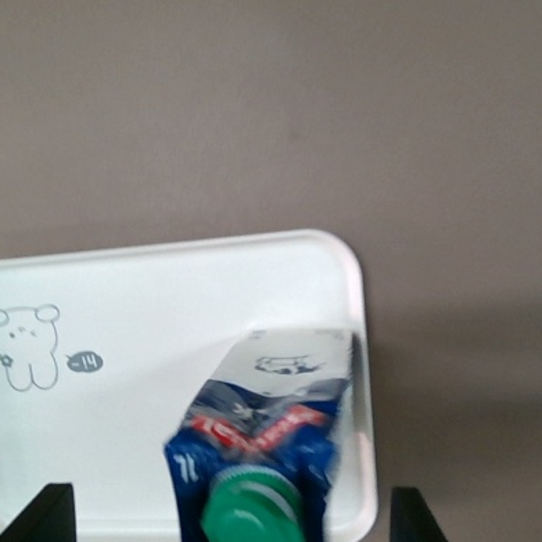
lateral offset of the milk at (268, 435) from the gripper fingers? Measure in mm. No need to be exact. Number only. Use signs: + is left. Answer: -9
lateral offset of the green cap at (254, 527) from the gripper fingers? Measure in mm. No need to be exact. Number only. Use signs: + is left. Answer: -5
lateral offset of the tray at (104, 429) from the gripper fingers? Measure in mm. No need to be exact. Number only. Positive means left. Answer: 110
What is the forward (approach-axis) distance from the jaw tips to the tray at (104, 429)? Measure in mm. No need to be exact. Number only. Answer: 220
wrist view, fingers at the milk at (268, 435), up or down? Answer: up
Distance the end effector must still advance to come level with the milk at (268, 435)? Measure in mm. No need to be exact. Number only. Answer: 25
